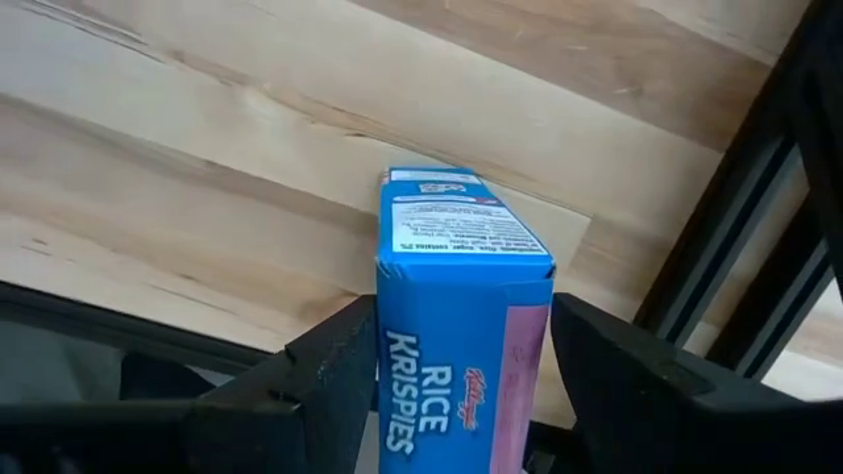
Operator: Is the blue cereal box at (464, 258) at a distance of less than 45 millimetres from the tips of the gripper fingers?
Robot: yes
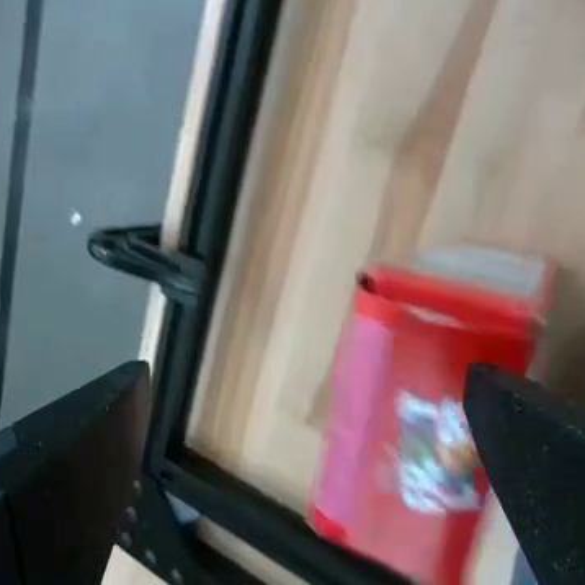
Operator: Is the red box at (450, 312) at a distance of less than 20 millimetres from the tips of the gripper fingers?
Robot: no
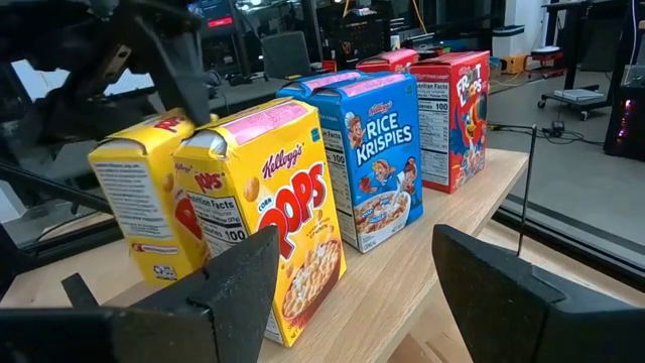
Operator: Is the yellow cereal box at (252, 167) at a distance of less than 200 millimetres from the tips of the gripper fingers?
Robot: yes
